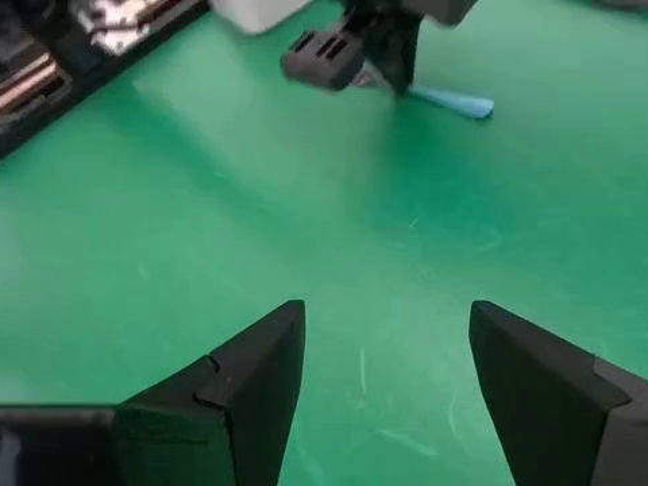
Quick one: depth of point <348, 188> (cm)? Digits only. 35.0
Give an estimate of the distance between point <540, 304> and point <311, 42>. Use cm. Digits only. 23.8
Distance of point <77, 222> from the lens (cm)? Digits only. 43.2
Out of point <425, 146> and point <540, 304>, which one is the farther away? point <425, 146>
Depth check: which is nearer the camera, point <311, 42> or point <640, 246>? point <640, 246>
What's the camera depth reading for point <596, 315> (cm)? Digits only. 24.1
